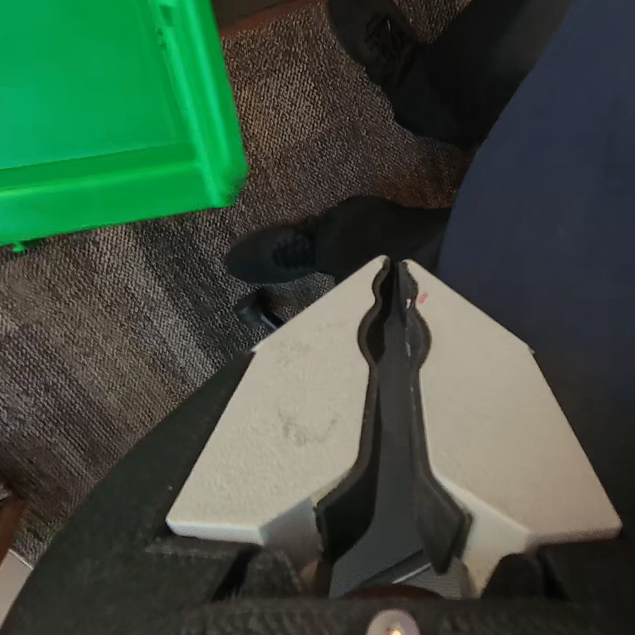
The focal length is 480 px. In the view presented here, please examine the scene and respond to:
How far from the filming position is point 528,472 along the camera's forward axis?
68 mm

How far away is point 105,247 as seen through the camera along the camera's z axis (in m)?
0.883

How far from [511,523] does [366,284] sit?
0.067 m

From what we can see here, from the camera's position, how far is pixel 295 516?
6.8cm

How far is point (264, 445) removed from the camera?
0.259 ft

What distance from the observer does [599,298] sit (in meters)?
0.134

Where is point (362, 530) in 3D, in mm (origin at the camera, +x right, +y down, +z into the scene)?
(8, 35, 78)

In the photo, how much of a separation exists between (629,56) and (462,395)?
0.460 feet

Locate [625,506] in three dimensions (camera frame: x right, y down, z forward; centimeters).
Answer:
(4.4, 2.7, 6.1)

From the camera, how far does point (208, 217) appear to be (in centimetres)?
89.2

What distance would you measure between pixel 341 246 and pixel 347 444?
22.44 inches

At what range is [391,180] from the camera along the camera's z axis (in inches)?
36.20

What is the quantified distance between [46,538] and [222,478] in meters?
1.199

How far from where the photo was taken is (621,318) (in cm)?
12.7

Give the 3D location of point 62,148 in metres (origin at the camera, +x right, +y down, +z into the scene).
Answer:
(-0.091, -0.063, 0.194)

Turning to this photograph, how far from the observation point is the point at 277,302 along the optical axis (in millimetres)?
973
